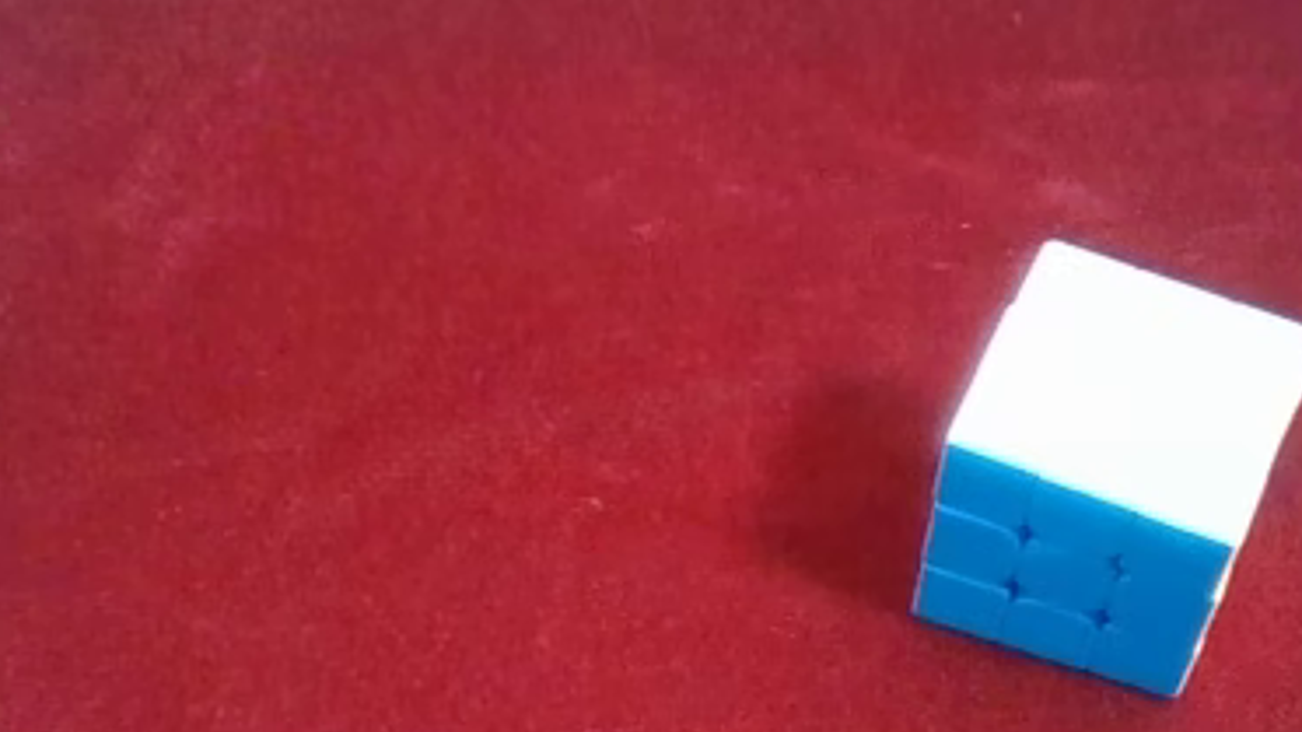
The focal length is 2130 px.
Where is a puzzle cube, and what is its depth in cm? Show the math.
Position in the image: (1118, 429)
Endpoints: (1044, 657), (1172, 282)
Size in pixels = sqrt((1172 - 1044)^2 + (657 - 282)^2) = 396 px
Real size ≈ 7.6 cm
Depth = focal length * real size / size in pixels = 2130 * 7.6 / 396 = 40.9 cm
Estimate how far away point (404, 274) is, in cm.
48.3
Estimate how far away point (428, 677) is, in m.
0.425
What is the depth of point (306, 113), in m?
0.510
